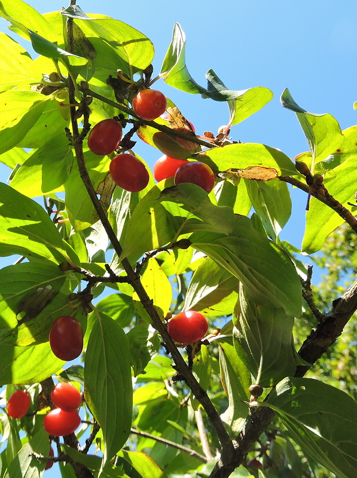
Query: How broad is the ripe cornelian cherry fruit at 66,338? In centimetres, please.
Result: Probably around 1.3 centimetres.
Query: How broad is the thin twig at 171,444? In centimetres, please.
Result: Probably around 0.3 centimetres.
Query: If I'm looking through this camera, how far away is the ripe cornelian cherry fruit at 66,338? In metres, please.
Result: I'd estimate 0.243 metres.
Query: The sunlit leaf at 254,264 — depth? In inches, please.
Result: About 9.3 inches.
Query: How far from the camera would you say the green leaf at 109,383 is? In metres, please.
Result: Estimated at 0.257 metres.
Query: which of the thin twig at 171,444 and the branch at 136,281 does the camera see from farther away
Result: Farther: the thin twig
